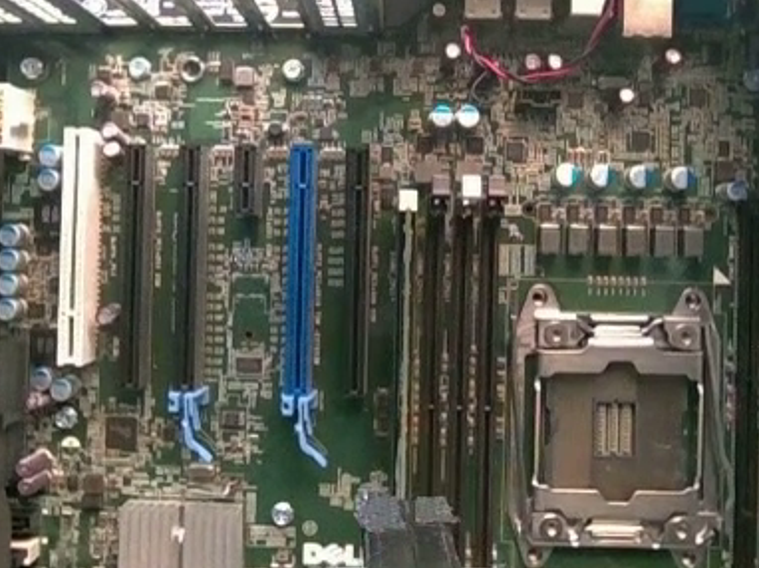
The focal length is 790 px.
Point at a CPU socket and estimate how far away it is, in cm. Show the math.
Position in the image: (610, 410)
Edges: (613, 547), (618, 315)
Size in pixels = √((618 - 613)² + (547 - 315)²) = 232 px
Physical size ≈ 8.4 cm
Distance = focal length × physical size / size in pixels = 790 × 8.4 / 232 = 28.6 cm
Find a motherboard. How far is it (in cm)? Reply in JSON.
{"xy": [318, 279], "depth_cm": 29.4}
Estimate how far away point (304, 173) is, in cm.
28.8
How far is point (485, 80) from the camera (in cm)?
29.2
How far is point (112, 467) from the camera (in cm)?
29.5
